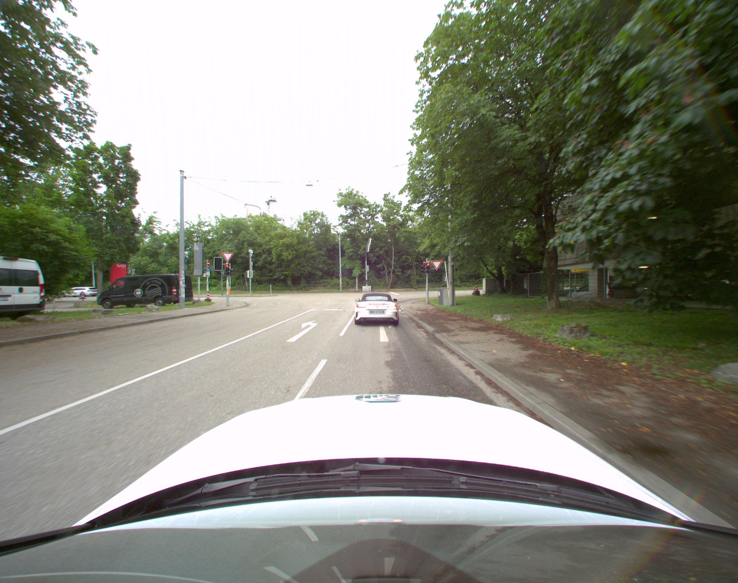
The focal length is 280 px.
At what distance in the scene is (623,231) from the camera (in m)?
3.95

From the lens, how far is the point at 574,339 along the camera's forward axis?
20.4ft

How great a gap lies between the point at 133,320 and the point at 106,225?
52.7ft

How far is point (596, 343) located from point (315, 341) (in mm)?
6616

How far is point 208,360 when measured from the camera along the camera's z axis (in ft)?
19.4

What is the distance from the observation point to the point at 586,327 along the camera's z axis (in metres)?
7.16

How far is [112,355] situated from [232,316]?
8634 millimetres

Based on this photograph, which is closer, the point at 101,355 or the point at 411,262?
the point at 101,355

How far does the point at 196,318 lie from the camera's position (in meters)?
13.9

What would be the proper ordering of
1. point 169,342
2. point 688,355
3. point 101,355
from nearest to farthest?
point 688,355
point 101,355
point 169,342

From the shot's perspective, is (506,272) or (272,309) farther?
(506,272)

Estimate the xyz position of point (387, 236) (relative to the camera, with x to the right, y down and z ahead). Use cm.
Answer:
(240, -906, 4765)

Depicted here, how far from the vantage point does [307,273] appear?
5126cm

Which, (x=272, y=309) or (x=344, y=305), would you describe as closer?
(x=272, y=309)

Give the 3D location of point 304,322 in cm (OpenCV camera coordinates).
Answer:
(-301, 140, 1187)

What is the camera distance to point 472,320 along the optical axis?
11.2 metres

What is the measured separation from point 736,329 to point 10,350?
16.4m

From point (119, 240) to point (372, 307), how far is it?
24781 mm

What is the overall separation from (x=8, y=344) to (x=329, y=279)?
42.5 m

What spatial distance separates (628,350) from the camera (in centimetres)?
515

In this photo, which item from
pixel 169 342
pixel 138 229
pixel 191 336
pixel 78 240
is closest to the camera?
pixel 169 342

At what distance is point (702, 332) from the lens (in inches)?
219

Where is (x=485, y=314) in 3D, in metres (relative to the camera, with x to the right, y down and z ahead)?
(4.84, 1.08, 12.07)
